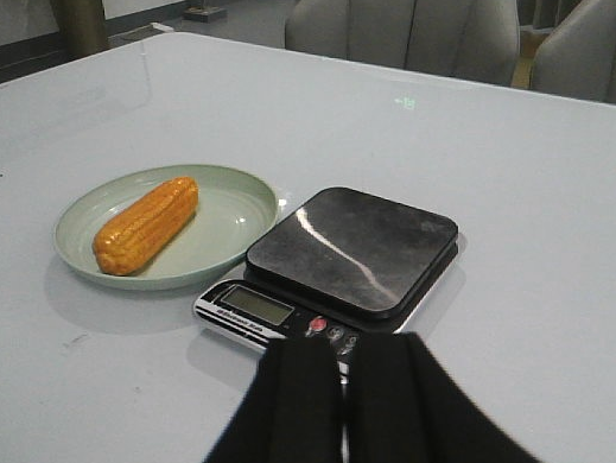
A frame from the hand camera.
camera range to point (500, 139) - 0.716 metres
camera range to point (173, 461) - 0.356 metres
camera range to point (453, 436) - 0.078 metres
camera range to point (249, 118) - 0.799 metres
camera range to point (64, 111) - 0.837 metres
